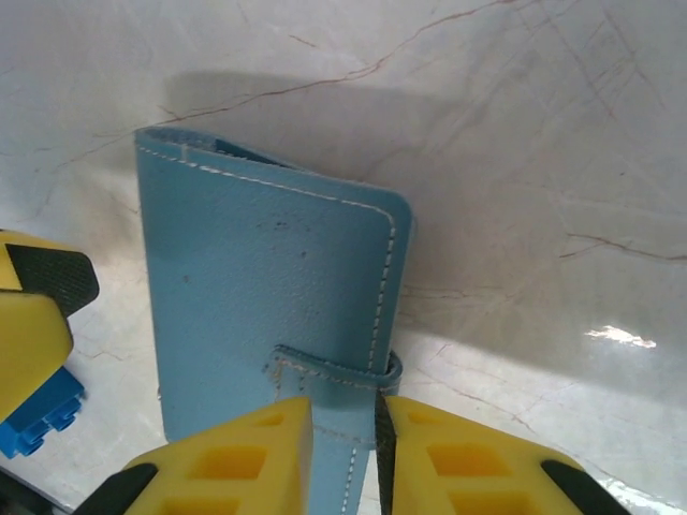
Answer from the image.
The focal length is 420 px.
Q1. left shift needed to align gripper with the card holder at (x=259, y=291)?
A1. yes

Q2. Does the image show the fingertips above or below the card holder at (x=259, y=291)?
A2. below

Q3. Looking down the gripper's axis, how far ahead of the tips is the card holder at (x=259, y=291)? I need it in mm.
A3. 14 millimetres

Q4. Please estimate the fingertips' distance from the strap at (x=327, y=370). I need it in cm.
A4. 1.1 centimetres

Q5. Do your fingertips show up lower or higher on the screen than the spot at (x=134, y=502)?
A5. higher

